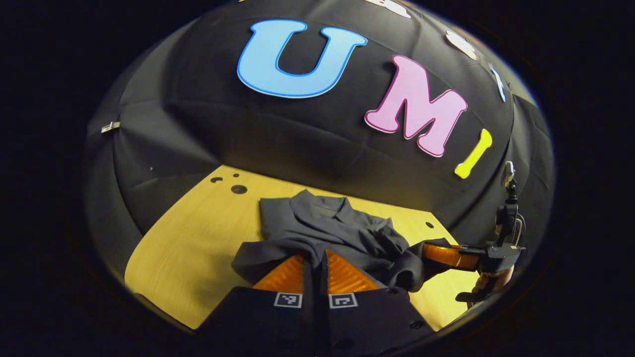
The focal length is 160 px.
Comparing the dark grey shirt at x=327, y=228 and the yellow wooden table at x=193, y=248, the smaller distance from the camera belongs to the yellow wooden table.
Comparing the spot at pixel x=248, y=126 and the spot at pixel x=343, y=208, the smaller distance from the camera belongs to the spot at pixel x=248, y=126.
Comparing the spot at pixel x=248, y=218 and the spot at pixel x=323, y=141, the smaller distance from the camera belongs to the spot at pixel x=248, y=218.
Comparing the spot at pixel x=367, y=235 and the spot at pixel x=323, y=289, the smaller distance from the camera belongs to the spot at pixel x=323, y=289.
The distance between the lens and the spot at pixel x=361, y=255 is 335mm.
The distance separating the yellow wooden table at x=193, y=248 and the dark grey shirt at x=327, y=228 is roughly 317mm.
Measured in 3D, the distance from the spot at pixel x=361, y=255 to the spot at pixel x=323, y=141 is 367mm.
